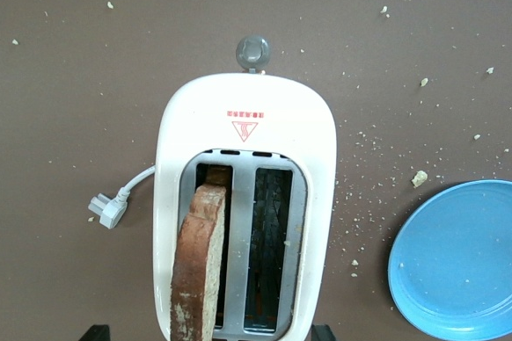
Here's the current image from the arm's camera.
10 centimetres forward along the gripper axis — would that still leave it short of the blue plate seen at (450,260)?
yep
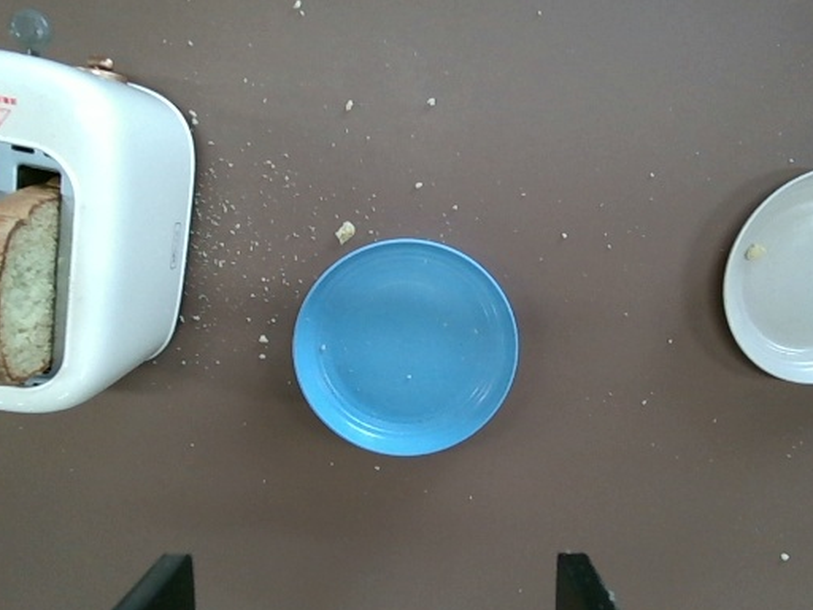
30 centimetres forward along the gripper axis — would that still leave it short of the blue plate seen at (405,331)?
yep
